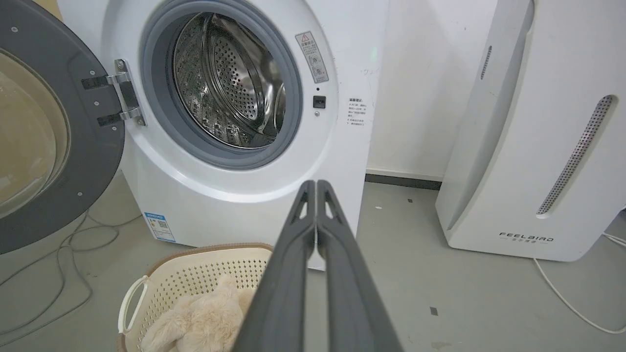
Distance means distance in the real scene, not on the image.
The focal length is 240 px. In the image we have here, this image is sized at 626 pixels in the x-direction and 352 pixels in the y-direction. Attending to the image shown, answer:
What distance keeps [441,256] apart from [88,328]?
957 millimetres

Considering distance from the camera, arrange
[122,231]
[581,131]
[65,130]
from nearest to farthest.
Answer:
1. [65,130]
2. [581,131]
3. [122,231]

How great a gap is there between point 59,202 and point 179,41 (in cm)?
40.2

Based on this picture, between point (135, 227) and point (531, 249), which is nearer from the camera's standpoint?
point (531, 249)

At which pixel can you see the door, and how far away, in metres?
(44, 137), 0.397 metres

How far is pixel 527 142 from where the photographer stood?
0.52 m

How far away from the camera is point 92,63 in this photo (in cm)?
42.6

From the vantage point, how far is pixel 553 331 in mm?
534

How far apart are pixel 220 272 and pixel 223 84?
61.8 cm

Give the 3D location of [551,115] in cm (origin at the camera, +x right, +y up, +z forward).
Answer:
(49.7, 12.1, 48.0)

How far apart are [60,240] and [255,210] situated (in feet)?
2.48

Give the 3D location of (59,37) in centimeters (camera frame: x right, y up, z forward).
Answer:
(-42.4, 22.9, 37.8)

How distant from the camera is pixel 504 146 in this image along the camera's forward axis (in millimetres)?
535

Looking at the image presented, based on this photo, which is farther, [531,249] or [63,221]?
[531,249]

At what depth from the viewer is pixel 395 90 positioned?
847 mm

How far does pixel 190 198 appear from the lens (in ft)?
1.99

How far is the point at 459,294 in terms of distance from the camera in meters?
0.63

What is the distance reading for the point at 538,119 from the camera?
489 millimetres
